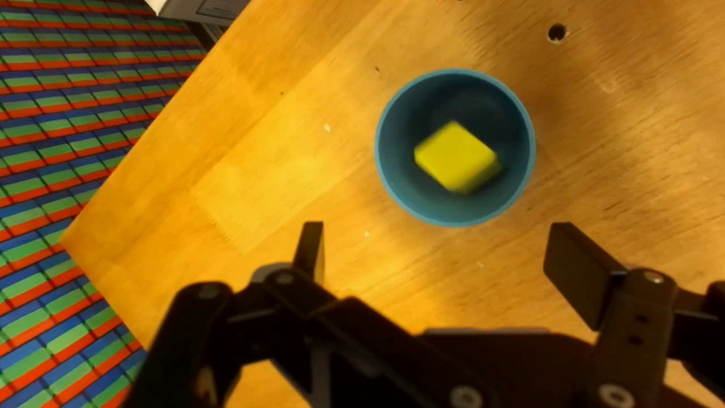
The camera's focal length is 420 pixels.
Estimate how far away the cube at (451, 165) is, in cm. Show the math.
Actual size ~ 3.3 cm
Endpoints: (438, 182), (476, 137)
Size in pixels = sqrt((476 - 438)**2 + (182 - 137)**2) = 59 px
Distance from the camera = focal length * actual size / size in pixels = 420 * 3.3 / 59 = 23.5 cm
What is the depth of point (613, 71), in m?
0.24
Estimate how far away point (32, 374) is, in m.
0.46
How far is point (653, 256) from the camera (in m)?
0.26
